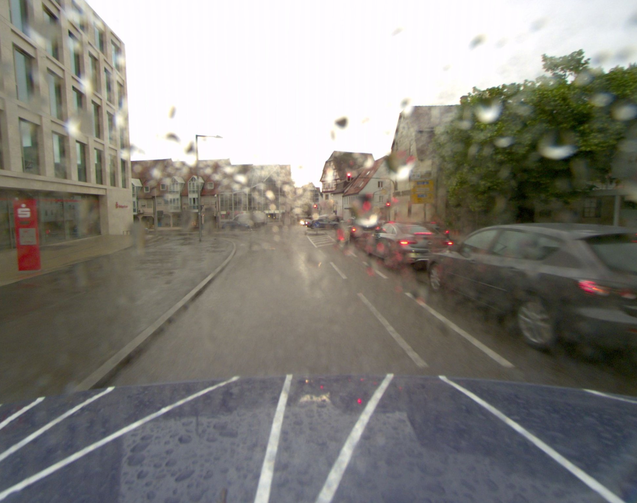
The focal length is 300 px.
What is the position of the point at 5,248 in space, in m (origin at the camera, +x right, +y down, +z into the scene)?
(-19.65, -0.13, 16.80)

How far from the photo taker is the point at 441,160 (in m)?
21.3

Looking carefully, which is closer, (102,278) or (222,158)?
(102,278)

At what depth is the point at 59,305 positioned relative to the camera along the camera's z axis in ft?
18.2

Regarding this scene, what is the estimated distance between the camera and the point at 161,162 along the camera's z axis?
5740 centimetres

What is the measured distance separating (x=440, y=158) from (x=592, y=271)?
2012 centimetres

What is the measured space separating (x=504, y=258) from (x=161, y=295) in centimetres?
654

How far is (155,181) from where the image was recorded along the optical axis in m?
54.9

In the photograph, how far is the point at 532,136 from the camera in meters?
15.8

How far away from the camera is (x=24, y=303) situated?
5647mm

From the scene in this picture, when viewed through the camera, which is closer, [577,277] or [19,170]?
[577,277]

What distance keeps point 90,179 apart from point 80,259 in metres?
11.1

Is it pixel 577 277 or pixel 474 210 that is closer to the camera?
pixel 577 277

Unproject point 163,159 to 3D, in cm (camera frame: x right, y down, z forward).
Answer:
(-3259, -1917, 5776)

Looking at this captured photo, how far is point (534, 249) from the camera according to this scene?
4230mm

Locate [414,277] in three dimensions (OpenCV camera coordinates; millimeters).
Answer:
(2562, 695, 8628)

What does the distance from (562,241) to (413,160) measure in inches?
1091

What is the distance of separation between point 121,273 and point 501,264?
32.4ft

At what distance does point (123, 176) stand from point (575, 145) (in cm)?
3504

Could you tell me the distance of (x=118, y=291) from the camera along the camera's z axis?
6.76 metres

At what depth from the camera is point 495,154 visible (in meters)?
16.7

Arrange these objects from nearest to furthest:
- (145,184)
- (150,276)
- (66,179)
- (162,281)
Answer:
(162,281), (150,276), (66,179), (145,184)

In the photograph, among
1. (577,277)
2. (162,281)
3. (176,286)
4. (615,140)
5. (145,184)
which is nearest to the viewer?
(577,277)
